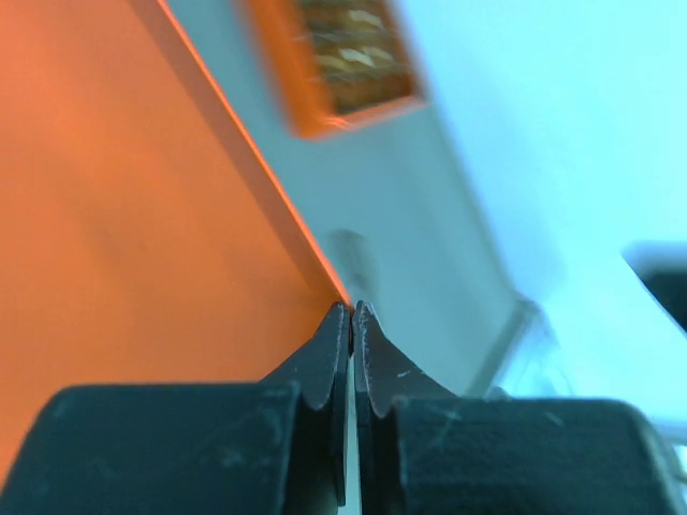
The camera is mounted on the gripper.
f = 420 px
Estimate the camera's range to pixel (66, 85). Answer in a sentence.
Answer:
In this image, the depth of pixel (66, 85) is roughly 13.9 cm.
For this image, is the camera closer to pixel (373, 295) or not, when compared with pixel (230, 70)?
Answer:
No
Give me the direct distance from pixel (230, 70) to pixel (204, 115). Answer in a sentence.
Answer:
Measured in 3D, the distance from pixel (230, 70) to pixel (204, 115) is 32.0 cm.
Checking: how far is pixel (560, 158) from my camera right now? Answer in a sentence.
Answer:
The image puts pixel (560, 158) at a depth of 62.8 cm.
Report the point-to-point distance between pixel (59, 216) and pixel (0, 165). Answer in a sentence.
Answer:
In the real scene, pixel (59, 216) and pixel (0, 165) are separated by 2.5 cm, point to point.
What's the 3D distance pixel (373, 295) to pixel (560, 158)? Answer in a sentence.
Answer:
Pixel (373, 295) and pixel (560, 158) are 37.1 cm apart.
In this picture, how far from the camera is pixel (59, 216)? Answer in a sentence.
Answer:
Pixel (59, 216) appears at a camera distance of 15.2 cm.
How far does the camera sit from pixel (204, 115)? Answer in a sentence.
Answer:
The scene depth at pixel (204, 115) is 13.4 cm.
